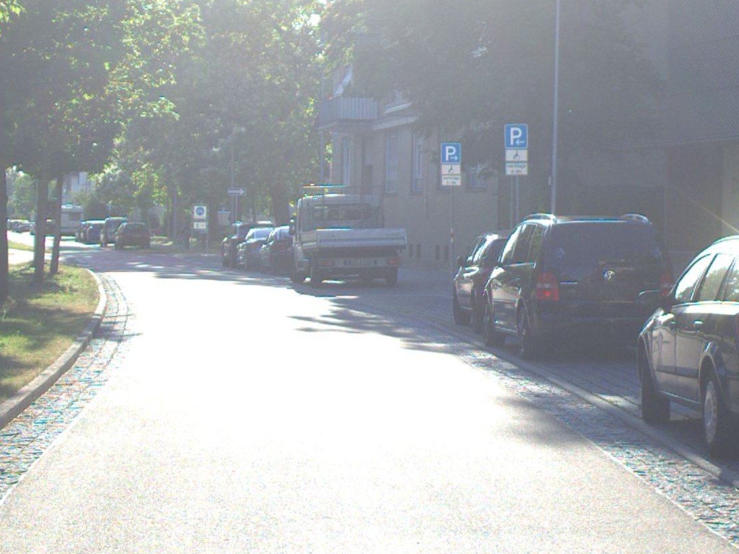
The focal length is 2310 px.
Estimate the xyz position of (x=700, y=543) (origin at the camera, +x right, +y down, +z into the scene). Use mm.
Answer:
(1700, 1364, 11861)

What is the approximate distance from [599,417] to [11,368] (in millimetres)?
6068

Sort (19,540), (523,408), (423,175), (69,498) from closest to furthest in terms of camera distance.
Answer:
(19,540) < (69,498) < (523,408) < (423,175)

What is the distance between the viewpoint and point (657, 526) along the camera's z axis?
12473 millimetres

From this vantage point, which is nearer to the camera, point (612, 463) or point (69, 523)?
point (69, 523)

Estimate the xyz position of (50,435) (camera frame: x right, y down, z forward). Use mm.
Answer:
(-2276, 1129, 16491)

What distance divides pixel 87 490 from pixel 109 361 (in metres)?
11.4

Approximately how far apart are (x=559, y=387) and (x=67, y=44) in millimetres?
12789

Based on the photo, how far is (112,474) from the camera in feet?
46.2

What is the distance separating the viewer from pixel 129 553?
11086 mm

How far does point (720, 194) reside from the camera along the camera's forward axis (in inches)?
2045

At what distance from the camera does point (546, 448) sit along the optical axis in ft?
53.5

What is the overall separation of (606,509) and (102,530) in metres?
2.97

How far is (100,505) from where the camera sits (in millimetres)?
12646

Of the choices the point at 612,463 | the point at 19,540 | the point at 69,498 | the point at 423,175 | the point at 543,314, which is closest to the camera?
the point at 19,540

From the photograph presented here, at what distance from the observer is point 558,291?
25.5m

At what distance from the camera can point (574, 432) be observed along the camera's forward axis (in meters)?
17.6

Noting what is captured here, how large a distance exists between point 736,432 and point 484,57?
39.6 meters

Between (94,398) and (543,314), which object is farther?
(543,314)

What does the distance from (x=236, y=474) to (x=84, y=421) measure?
13.3ft

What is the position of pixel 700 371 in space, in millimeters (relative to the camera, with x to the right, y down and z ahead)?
(2399, 676, 16686)

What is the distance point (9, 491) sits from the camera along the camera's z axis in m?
13.5

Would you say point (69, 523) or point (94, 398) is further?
point (94, 398)
